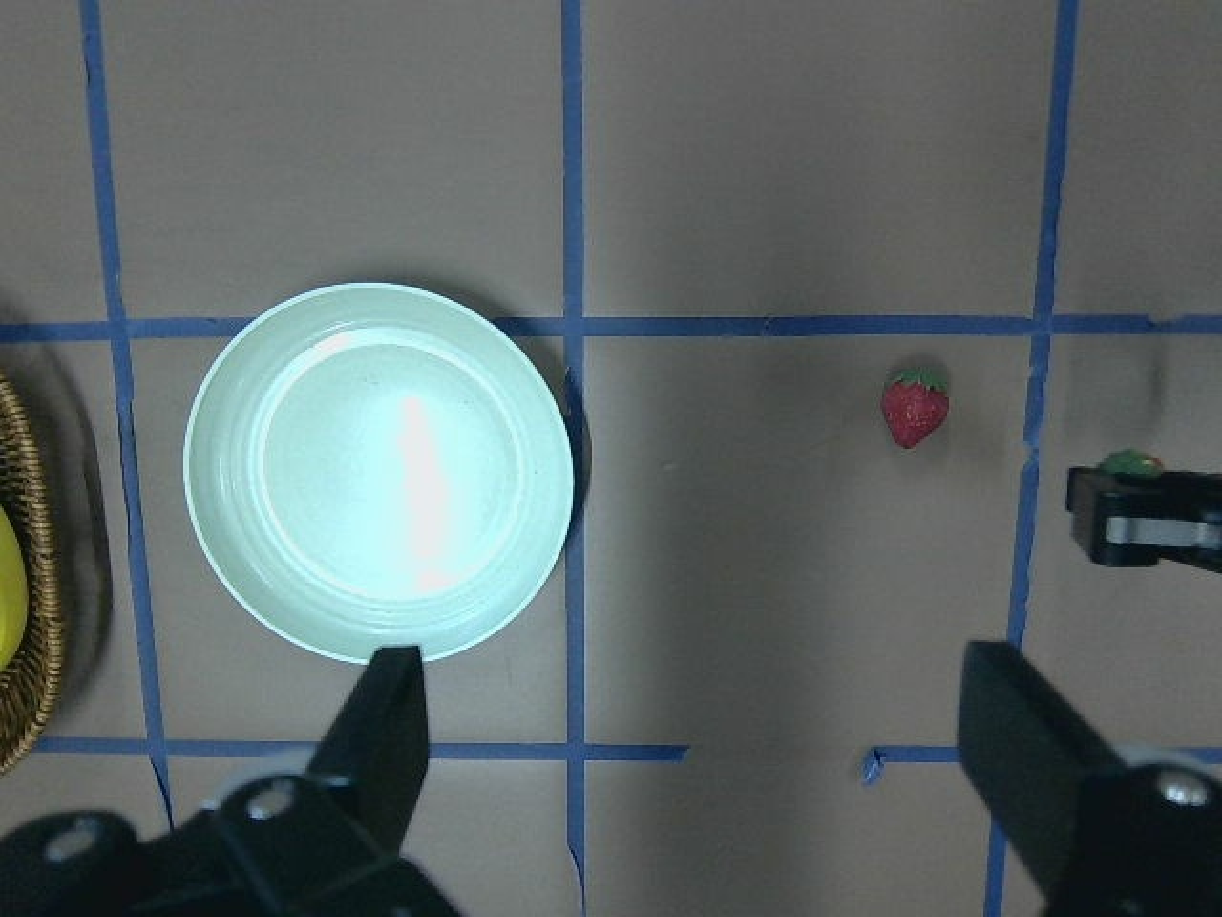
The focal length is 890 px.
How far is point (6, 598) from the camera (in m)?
0.454
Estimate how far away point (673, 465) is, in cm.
47.2
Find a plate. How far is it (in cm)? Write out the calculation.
Position in the image: (379, 459)
Edges: (184, 472), (571, 472)
Apparent span = 571 − 184 = 387 px
Physical span ≈ 19.8 cm
Depth = focal length × physical span ÷ apparent span = 890 × 19.8 ÷ 387 = 45.5 cm
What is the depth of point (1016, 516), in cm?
47.3
